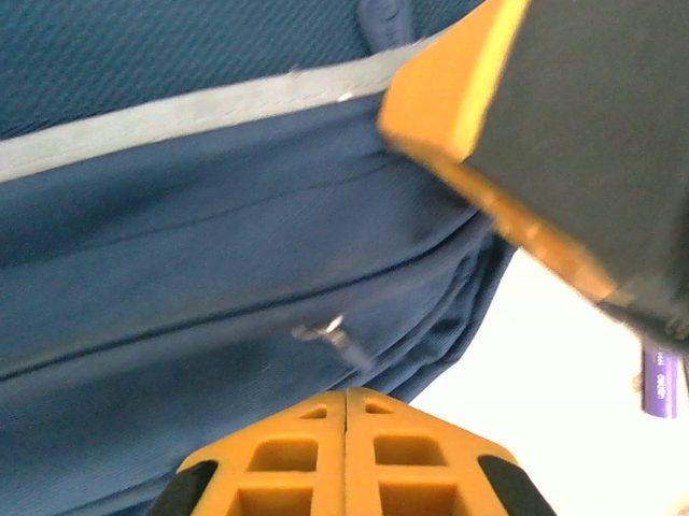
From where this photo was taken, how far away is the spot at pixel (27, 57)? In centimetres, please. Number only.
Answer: 6.7
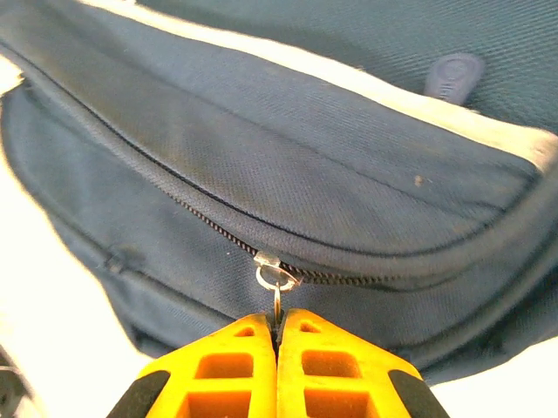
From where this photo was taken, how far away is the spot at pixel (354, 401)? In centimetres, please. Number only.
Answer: 5.9
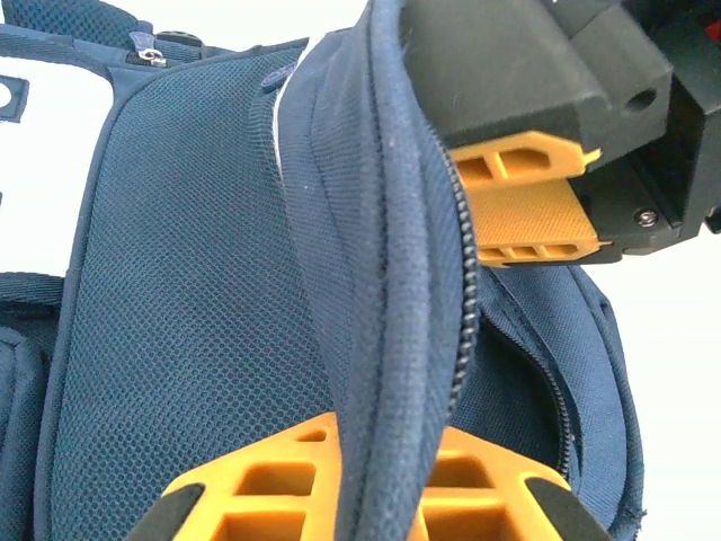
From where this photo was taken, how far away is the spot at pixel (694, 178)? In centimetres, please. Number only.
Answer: 9.6
